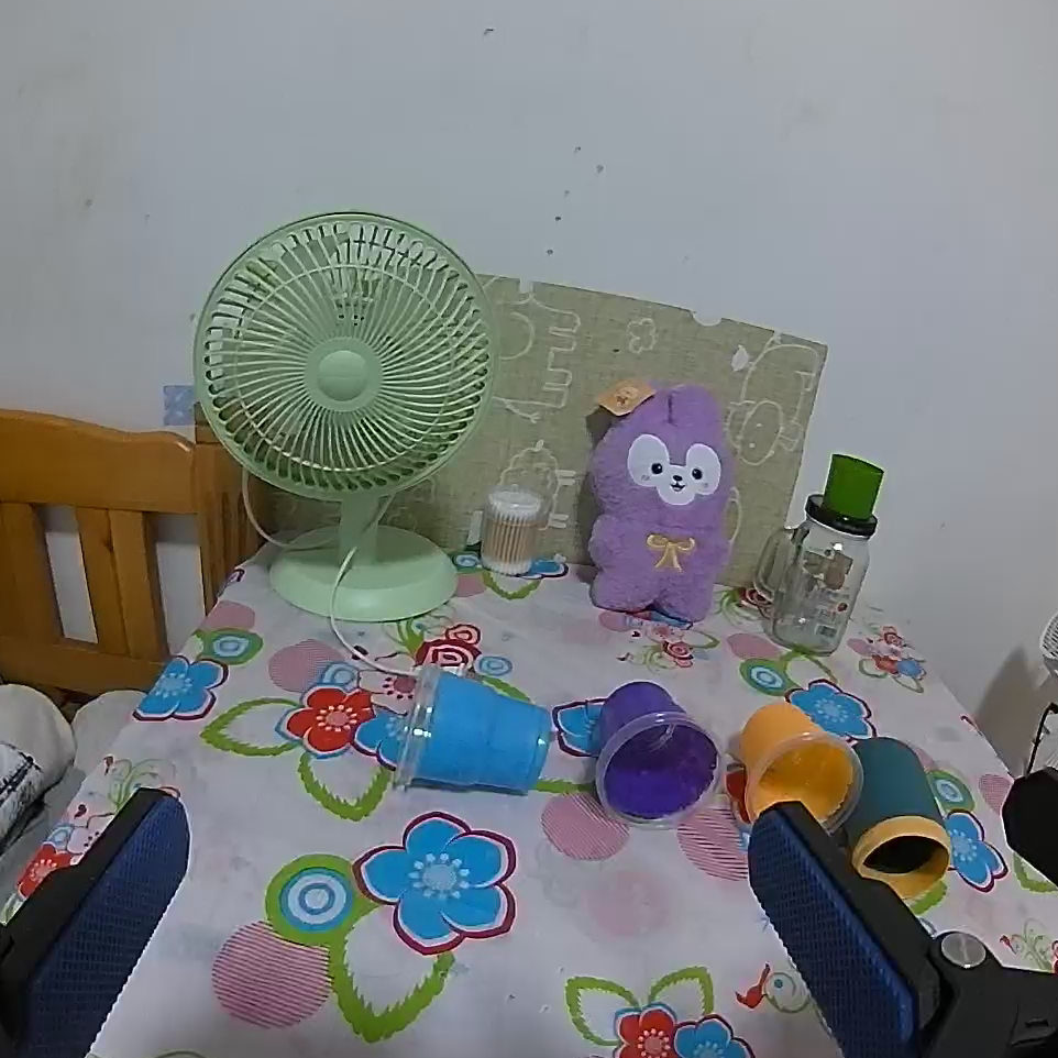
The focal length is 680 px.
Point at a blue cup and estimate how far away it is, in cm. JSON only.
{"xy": [473, 733], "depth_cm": 37.4}
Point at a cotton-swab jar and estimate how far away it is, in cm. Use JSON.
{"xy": [510, 531], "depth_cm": 66.3}
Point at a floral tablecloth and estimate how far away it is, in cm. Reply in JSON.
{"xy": [460, 943], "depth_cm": 30.4}
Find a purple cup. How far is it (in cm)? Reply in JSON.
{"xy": [651, 751], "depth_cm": 41.4}
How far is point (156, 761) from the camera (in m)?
0.386
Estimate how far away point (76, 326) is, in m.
0.614
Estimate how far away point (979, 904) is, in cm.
31.7
